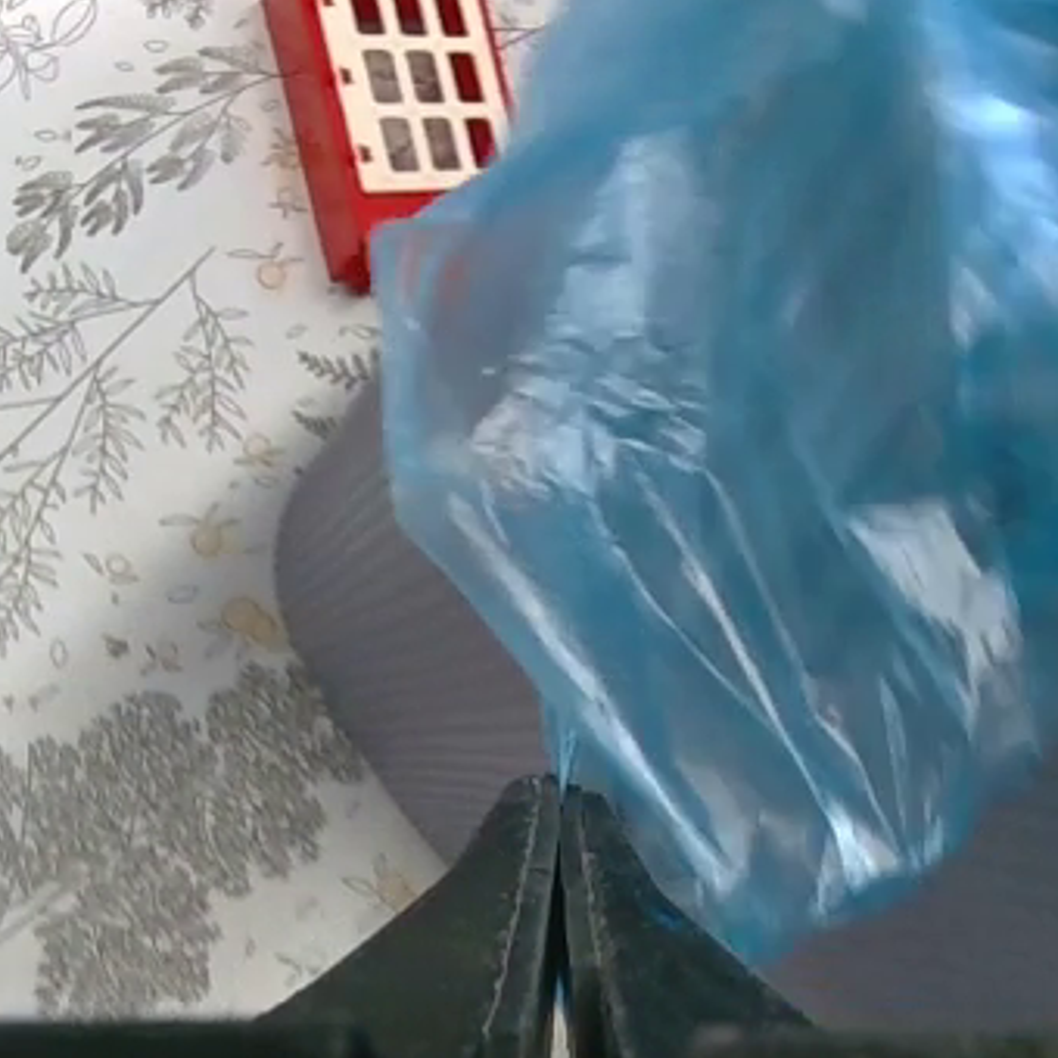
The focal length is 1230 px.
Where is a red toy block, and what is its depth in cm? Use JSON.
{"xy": [384, 38], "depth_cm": 37.5}
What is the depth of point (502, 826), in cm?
12.4
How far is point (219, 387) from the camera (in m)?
0.372
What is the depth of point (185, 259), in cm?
37.2
